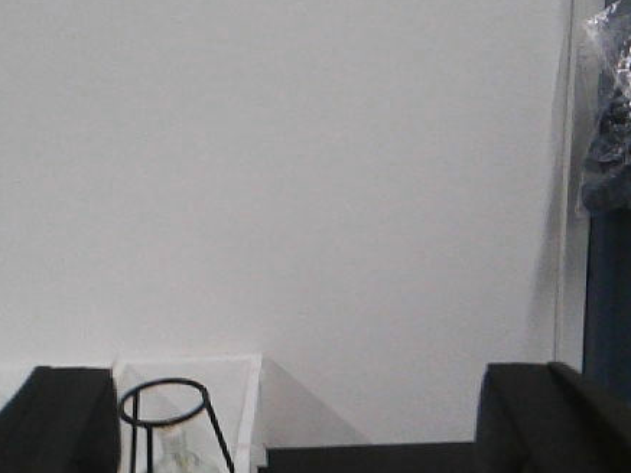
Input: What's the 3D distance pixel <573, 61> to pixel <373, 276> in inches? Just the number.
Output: 11.5
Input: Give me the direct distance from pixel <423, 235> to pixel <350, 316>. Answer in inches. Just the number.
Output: 4.7
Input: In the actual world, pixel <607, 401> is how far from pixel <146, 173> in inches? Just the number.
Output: 26.4
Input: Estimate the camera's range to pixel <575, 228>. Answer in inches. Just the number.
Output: 29.3
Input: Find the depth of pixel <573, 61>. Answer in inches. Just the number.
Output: 27.8
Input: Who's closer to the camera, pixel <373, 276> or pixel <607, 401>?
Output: pixel <607, 401>
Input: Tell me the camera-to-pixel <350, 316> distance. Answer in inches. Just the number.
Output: 30.6
